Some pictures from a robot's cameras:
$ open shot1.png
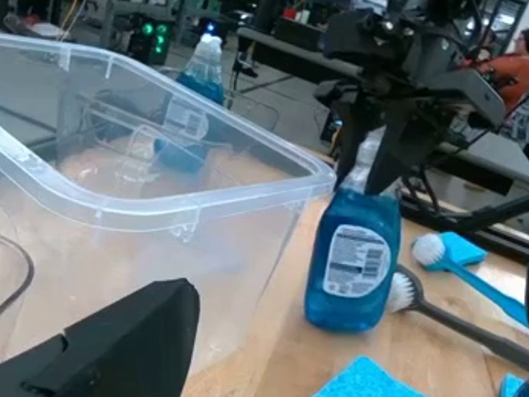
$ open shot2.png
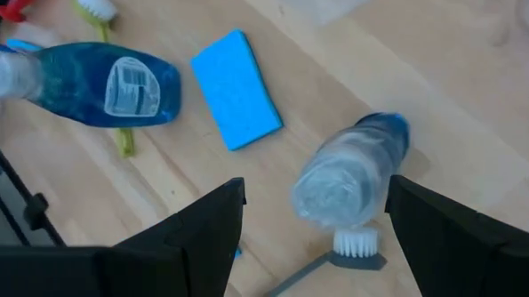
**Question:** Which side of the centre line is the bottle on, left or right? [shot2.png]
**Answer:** Left

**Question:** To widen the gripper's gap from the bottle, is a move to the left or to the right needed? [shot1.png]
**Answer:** Left

